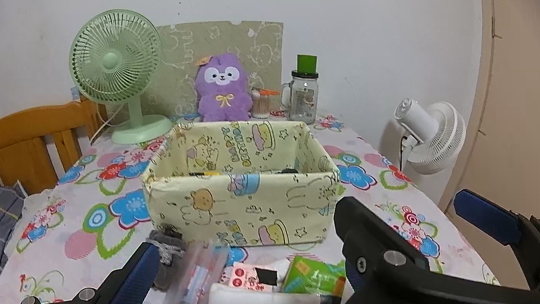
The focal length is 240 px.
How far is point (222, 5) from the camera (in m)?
0.531
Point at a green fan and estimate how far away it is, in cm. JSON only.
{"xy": [116, 63], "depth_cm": 37.7}
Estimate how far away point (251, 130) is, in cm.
33.9
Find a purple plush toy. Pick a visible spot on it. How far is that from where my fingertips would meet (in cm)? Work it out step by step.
Where the fingertips would meet: at (250, 240), depth: about 13.1 cm
Purple plush toy: at (224, 88), depth: about 55.6 cm
Ahead = object depth - fingertip depth = 55.6 - 13.1 = 42.5 cm
Right of the fingertips: about -6.7 cm
Down from the fingertips: about -25.6 cm
Distance = sqrt(ahead^2 + right^2 + down^2) = sqrt(42.5^2 + (-6.7)^2 + (-25.6)^2) = 50.1 cm
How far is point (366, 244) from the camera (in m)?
0.071
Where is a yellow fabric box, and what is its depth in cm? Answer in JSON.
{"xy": [245, 202], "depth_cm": 22.3}
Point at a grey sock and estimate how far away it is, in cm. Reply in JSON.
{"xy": [168, 250], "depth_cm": 20.1}
